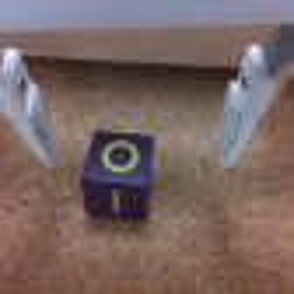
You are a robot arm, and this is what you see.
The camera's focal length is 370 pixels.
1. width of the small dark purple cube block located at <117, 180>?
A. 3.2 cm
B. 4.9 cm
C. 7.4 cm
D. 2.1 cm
A
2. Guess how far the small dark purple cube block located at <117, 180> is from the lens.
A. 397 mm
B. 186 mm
B
